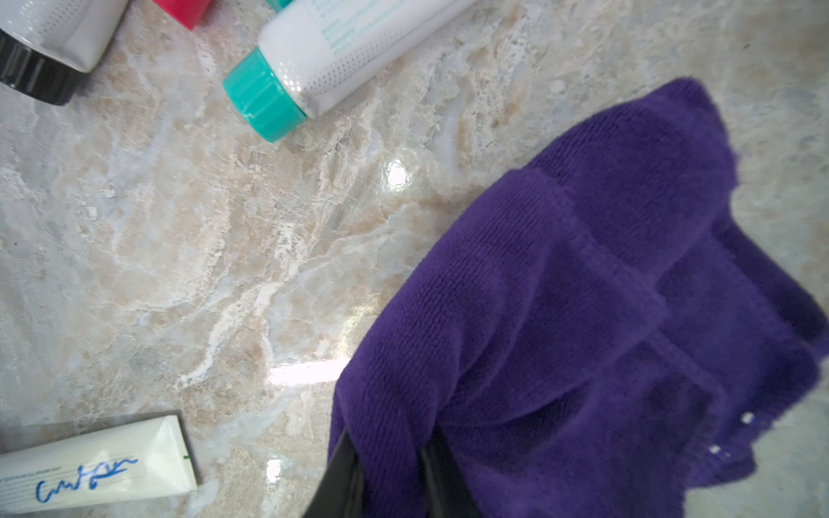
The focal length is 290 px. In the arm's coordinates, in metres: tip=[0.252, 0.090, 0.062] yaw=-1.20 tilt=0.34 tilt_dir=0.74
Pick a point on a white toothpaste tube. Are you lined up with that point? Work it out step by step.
White toothpaste tube: pixel (125, 462)
Where the gripper would land: (402, 425)
Error right in the picture ≈ -0.185 m
Error up in the picture ≈ -0.084 m
Picture right, in the arm's axes = (cos(yaw), sin(yaw)) = (cos(-1.20), sin(-1.20)) = (0.362, -0.932)
Picture up, in the arm's axes = (-sin(yaw), cos(yaw)) = (0.932, 0.362)
Move = error right * picture right + error up * picture up = -0.185 * (0.362, -0.932) + (-0.084) * (0.932, 0.362) = (-0.145, 0.142) m
Target = tip + move = (0.252, 0.090) + (-0.145, 0.142) = (0.107, 0.232) m
Length of the move = sqrt((-0.145)^2 + 0.142^2) = 0.203 m
Lined up (within 0.02 m)? 0.203 >= 0.02, so no
